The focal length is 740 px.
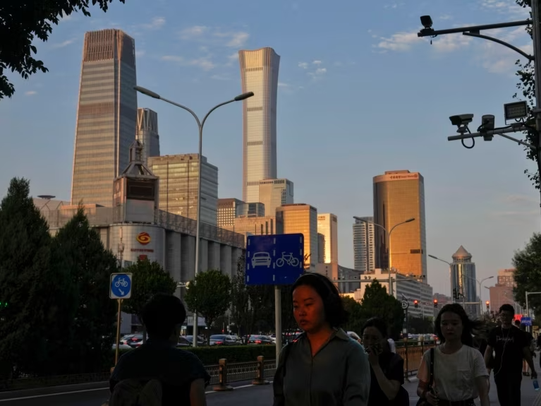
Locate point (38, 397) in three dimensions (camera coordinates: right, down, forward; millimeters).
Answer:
(-6021, 5058, 19632)

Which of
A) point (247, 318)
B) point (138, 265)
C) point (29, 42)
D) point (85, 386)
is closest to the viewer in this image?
point (29, 42)

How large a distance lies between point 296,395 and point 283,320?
46.9m

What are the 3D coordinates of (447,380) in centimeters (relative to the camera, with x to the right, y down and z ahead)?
(142, 143, 593)

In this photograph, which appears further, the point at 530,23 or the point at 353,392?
the point at 530,23

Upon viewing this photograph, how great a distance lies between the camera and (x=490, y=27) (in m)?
14.2

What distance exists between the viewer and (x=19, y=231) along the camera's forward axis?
923 inches

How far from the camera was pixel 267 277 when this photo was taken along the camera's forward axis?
15651mm

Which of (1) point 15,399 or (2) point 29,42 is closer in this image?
(2) point 29,42

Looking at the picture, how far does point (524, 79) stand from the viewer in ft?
70.9

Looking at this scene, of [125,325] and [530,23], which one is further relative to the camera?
[125,325]

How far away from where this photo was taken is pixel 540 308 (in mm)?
77061

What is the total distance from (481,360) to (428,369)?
1.42 ft

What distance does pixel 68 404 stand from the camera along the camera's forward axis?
57.8 ft

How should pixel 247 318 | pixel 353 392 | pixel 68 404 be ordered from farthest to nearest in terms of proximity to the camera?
pixel 247 318 → pixel 68 404 → pixel 353 392

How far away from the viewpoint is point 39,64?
12741mm

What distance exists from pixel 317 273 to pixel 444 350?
2.60 m

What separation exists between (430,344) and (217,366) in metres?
13.0

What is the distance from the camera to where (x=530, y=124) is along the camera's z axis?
47.5ft

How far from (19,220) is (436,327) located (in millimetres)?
19650

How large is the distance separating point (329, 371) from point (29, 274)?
67.7ft

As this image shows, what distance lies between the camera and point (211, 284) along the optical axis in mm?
57727

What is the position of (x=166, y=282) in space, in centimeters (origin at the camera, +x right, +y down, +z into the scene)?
(-790, 603, 5722)
